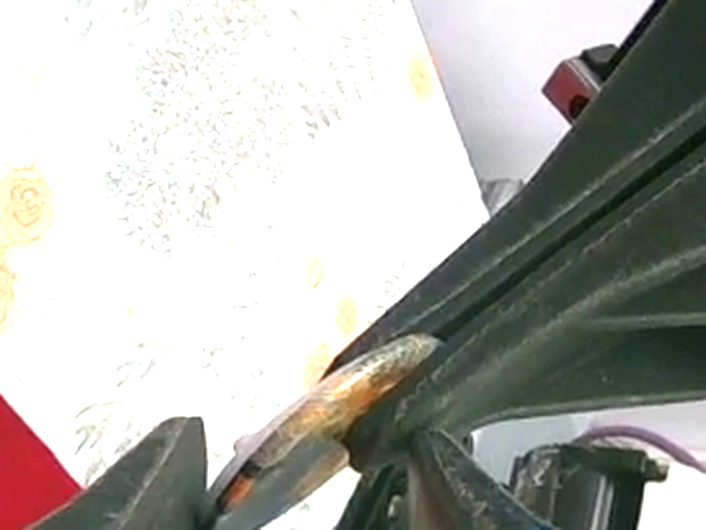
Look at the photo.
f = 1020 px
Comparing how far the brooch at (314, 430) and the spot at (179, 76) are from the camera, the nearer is the brooch at (314, 430).
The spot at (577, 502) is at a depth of 19.1 inches.
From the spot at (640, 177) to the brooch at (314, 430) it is 2.2 inches.
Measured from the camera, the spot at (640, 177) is 5.6 inches away.
